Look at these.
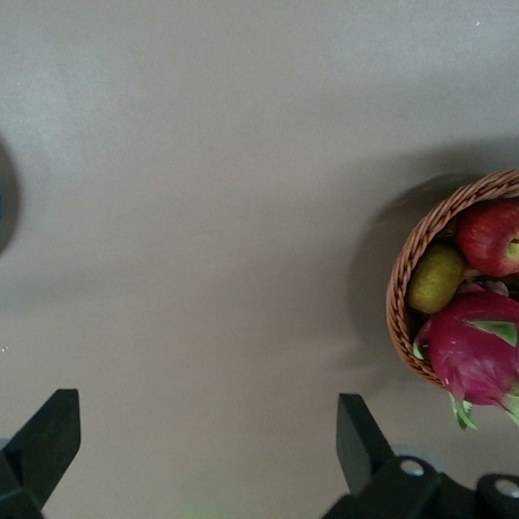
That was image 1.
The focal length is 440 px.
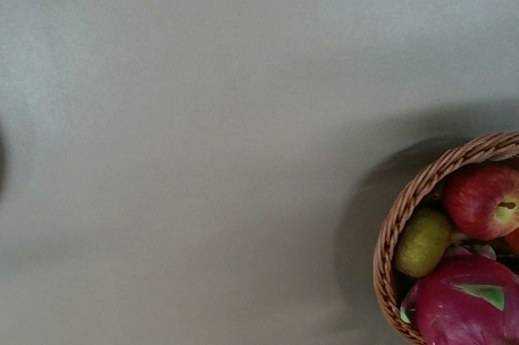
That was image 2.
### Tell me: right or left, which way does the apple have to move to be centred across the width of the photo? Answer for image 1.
left

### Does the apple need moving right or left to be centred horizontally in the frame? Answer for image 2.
left

